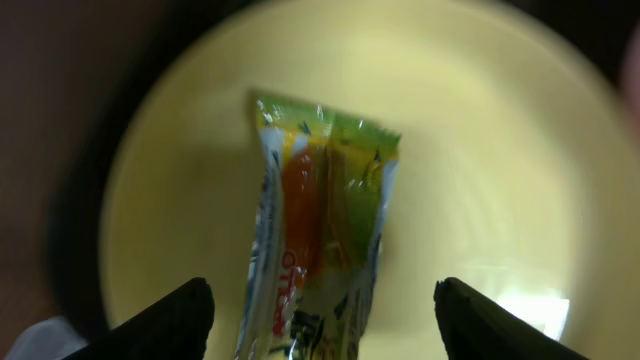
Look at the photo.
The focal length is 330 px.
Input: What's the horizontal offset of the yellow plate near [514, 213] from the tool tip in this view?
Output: About 69 mm right, I think.
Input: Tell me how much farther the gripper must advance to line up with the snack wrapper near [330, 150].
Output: Looks like 33 mm.
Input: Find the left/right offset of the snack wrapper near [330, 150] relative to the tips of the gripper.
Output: Around 4 mm right.
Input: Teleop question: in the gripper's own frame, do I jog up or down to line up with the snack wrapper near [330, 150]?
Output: Shift up.
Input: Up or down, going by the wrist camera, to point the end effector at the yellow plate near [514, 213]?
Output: Up, as the camera sees it.
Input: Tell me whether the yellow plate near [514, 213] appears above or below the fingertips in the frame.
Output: In the frame, the yellow plate near [514, 213] is above the fingertips.
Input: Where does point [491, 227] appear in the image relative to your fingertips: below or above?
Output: In the image, point [491, 227] is above the fingertips.
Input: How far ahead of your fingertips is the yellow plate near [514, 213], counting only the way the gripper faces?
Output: 27 mm along the approach axis.
